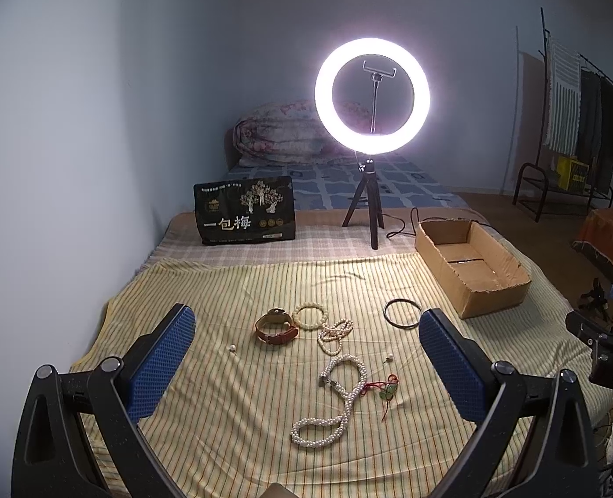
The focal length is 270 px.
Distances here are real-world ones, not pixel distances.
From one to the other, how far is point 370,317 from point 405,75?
0.50 m

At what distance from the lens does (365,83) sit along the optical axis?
1506mm

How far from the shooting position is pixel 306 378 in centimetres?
33.7

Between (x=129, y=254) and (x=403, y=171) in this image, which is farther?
(x=403, y=171)

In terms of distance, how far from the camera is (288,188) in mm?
615

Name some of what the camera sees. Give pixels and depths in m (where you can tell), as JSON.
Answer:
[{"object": "striped bedspread", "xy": [223, 429], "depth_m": 0.266}, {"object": "beaded bracelet", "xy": [311, 315]}]

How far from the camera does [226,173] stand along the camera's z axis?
127.2 centimetres

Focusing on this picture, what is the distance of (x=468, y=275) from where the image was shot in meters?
0.50

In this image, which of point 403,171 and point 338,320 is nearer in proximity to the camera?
point 338,320

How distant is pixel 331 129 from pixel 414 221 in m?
0.37

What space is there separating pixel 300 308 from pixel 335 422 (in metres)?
0.21

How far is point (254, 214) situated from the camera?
62.0cm

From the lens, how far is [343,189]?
1.02 metres

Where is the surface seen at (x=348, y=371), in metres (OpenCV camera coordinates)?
(0.058, 0.169, 0.345)

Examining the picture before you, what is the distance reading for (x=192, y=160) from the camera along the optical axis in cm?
85.3

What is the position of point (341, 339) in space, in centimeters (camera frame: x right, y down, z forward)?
(5.3, 13.8, 39.5)

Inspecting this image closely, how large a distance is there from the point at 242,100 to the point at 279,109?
50.2 cm

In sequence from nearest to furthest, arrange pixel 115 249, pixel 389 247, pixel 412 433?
pixel 412 433 → pixel 115 249 → pixel 389 247
